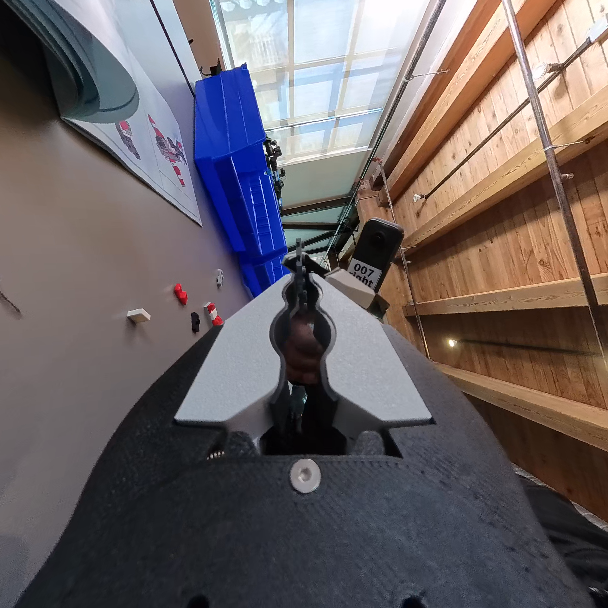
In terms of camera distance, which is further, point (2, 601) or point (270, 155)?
point (270, 155)

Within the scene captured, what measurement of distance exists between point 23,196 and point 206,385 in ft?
0.33

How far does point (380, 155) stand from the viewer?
183.03 inches

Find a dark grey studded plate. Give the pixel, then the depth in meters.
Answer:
(299, 260), 0.148 meters

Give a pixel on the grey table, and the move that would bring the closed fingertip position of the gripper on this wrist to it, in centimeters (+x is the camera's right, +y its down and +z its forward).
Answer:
[82,279], offset (-9.8, 0.5, -3.9)

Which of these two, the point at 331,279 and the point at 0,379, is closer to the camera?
the point at 0,379

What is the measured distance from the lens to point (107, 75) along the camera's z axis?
0.350 feet

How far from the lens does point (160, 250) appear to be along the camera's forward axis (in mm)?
195

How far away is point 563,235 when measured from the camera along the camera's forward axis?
232.7cm

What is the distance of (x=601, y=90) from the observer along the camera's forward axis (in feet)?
5.45

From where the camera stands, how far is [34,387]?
8.4 cm

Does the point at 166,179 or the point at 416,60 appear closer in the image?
the point at 166,179

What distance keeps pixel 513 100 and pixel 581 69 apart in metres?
0.60

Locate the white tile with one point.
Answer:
(138, 316)

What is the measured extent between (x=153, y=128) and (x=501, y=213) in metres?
3.69

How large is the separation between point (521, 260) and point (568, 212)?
1.17m

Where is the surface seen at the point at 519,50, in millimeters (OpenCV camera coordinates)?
(1552, -1825, 1834)

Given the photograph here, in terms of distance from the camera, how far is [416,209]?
4.58 meters

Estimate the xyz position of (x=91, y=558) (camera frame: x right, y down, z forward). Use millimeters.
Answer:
(-34, 41, 41)

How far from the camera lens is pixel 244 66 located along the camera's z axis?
473mm
